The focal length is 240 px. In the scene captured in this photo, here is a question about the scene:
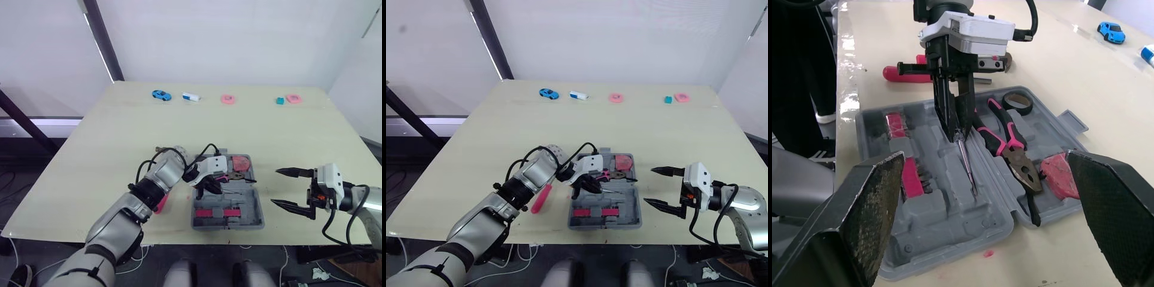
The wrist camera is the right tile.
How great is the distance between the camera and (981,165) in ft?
0.821

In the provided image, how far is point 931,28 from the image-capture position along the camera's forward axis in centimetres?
22.4

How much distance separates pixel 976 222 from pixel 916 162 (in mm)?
86

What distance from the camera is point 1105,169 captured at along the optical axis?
0.075 metres

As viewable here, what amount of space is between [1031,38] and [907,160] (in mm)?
166

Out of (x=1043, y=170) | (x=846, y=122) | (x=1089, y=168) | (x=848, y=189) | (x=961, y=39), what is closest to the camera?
(x=848, y=189)

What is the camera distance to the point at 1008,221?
0.676 ft

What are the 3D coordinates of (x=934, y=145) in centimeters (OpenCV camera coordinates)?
(-3.4, 0.2, 26.8)

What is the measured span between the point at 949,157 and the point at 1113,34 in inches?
22.73

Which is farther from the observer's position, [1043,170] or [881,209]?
[1043,170]

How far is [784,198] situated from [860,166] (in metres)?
0.361

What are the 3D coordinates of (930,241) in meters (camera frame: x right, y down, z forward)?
(-0.027, 0.082, 0.195)

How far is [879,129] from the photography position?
276mm

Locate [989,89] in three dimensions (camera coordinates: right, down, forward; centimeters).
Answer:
(3.7, -7.7, 34.2)

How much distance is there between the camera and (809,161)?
402mm

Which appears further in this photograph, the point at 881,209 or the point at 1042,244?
the point at 1042,244

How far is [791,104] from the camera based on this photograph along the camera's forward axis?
86.5cm

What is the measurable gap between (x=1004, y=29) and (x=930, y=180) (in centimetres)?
15.0

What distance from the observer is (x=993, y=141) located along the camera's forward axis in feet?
0.896

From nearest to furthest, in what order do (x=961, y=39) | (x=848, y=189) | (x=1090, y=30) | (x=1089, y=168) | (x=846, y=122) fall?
(x=848, y=189) → (x=1089, y=168) → (x=961, y=39) → (x=846, y=122) → (x=1090, y=30)

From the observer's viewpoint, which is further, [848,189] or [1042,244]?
[1042,244]

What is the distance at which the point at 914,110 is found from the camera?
0.301 meters

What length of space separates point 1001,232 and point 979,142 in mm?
105
